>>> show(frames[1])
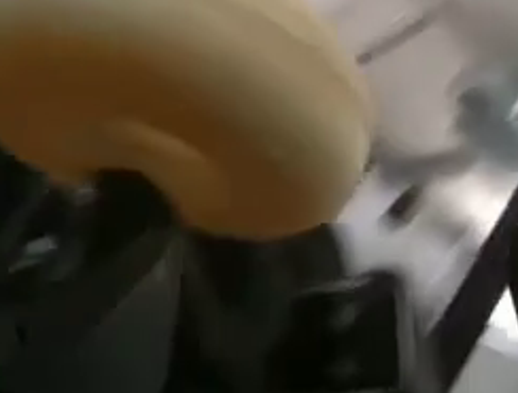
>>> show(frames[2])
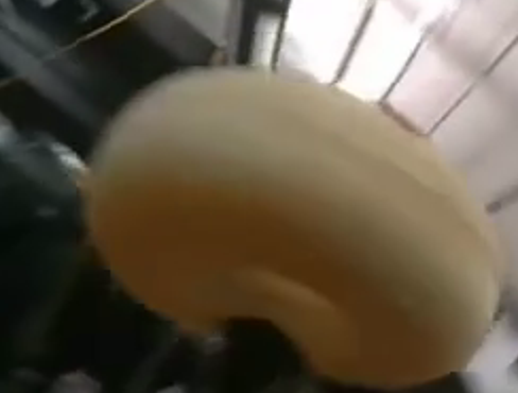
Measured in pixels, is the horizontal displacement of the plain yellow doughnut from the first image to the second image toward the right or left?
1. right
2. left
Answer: 1. right
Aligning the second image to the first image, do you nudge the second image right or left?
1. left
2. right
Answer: 1. left
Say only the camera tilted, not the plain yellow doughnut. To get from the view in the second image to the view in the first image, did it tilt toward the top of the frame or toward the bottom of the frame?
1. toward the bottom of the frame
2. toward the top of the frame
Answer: 1. toward the bottom of the frame
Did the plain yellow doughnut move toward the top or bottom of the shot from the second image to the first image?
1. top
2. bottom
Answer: 1. top
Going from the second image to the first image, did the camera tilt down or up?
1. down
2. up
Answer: 1. down
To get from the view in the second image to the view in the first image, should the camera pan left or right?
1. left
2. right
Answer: 2. right
